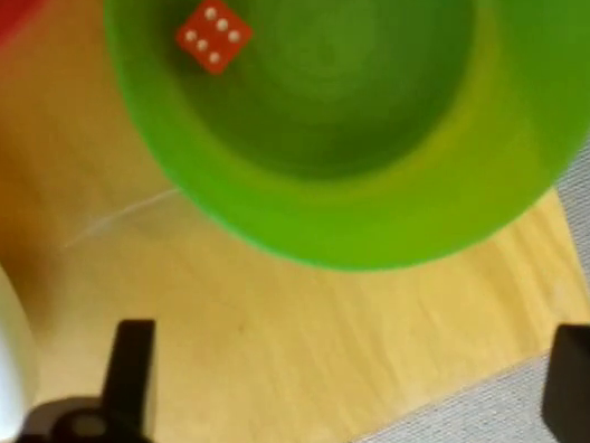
Determine the physical width of the small red die. Reply in plain English. About 15mm.
